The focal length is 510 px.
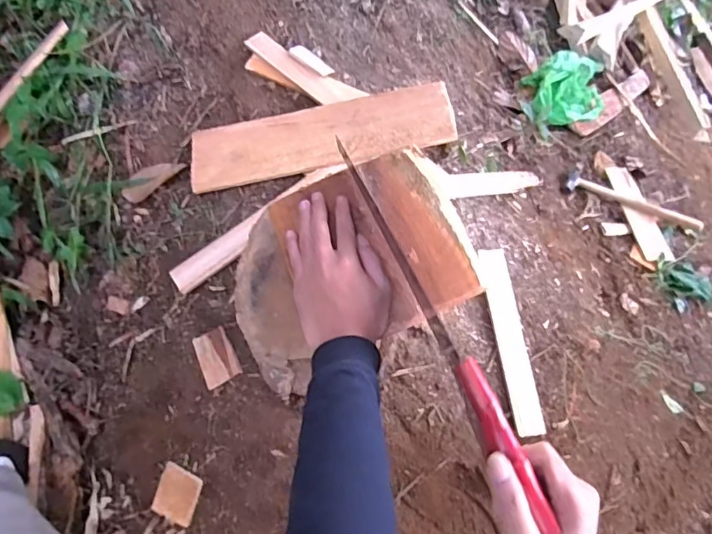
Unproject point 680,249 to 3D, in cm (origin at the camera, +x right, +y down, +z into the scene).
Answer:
(57.7, -3.3, 89.7)

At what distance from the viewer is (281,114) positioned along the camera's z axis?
31.01 inches

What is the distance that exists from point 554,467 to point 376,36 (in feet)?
2.381

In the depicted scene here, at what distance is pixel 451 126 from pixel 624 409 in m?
0.472

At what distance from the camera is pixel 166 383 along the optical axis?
71.3 centimetres

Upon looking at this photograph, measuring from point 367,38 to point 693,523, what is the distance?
86.3 centimetres

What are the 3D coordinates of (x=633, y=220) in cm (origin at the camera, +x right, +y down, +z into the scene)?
(48.9, -8.3, 88.8)

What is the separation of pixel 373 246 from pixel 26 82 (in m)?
0.669

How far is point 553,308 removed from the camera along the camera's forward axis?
0.732m

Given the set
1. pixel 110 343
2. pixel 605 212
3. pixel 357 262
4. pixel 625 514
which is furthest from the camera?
pixel 605 212

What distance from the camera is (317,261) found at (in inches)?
20.33

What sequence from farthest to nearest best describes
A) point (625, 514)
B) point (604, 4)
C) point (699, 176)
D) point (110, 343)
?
point (604, 4)
point (699, 176)
point (110, 343)
point (625, 514)

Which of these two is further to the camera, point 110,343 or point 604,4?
point 604,4

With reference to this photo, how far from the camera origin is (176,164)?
31.05 inches

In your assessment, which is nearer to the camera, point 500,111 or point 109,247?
point 109,247

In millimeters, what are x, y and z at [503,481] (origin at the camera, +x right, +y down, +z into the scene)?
(107, 155, 384)

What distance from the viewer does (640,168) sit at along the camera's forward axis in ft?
3.201

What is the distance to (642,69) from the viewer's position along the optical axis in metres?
1.104

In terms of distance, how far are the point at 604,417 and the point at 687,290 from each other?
10.90 inches

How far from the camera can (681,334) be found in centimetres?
81.7

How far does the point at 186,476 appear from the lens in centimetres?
68.0

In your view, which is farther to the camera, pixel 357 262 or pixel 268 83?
pixel 268 83

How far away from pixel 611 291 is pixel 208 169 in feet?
2.142
